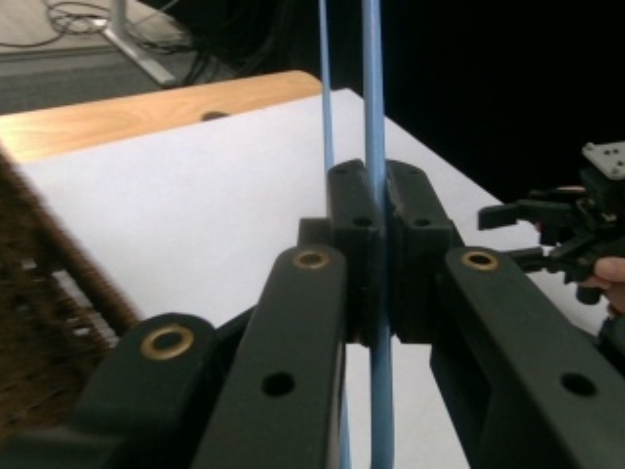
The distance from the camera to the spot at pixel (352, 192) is 10.1 centimetres.
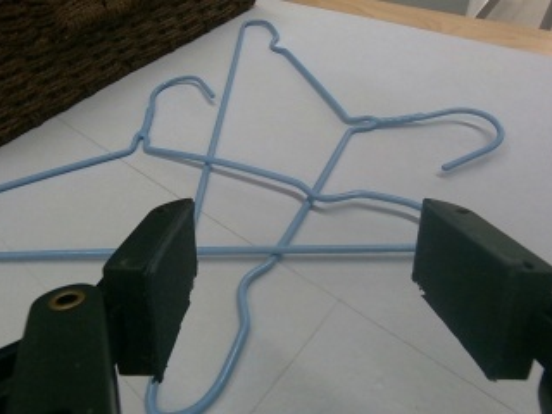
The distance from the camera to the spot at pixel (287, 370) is 16.7 centimetres.
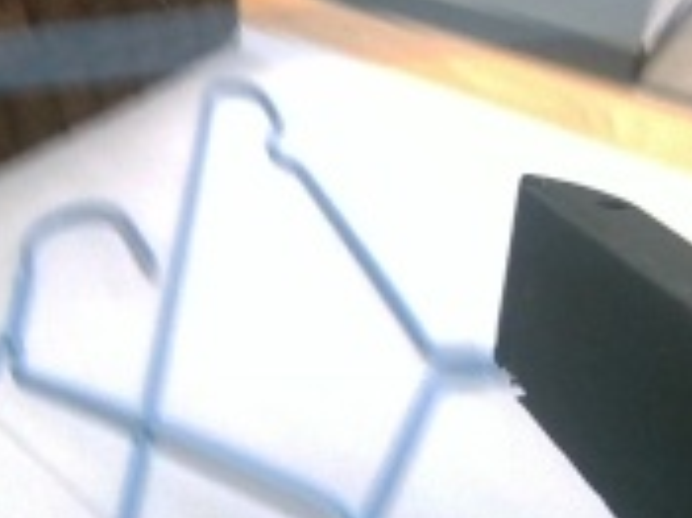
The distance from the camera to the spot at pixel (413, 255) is 37.5 centimetres.
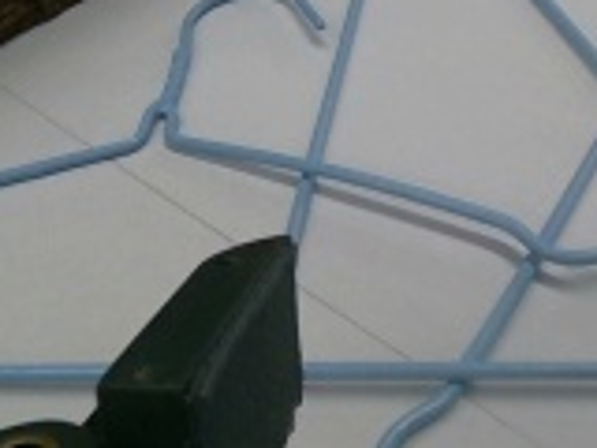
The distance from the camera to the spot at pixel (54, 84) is 33.1 centimetres.
